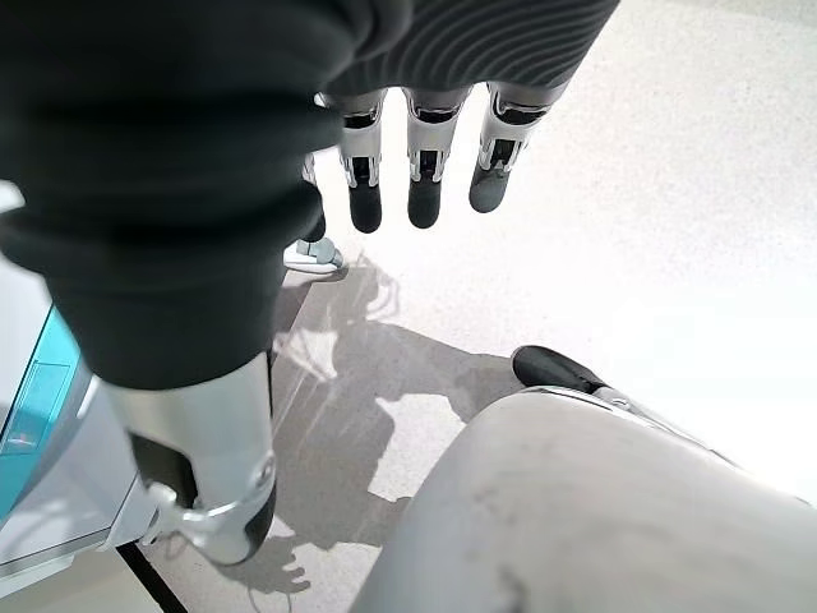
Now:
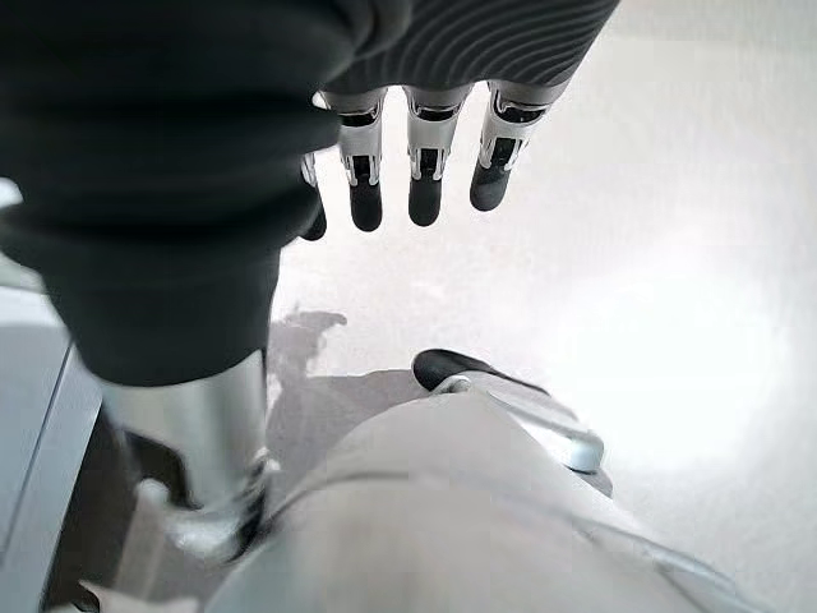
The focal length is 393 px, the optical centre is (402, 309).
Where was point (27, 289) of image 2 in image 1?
hidden
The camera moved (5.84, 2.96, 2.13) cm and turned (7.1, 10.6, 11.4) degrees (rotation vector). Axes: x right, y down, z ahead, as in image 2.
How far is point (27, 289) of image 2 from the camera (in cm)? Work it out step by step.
Same point in image 1: hidden, so can't triangulate
Depth by eye ~ 46.8 cm
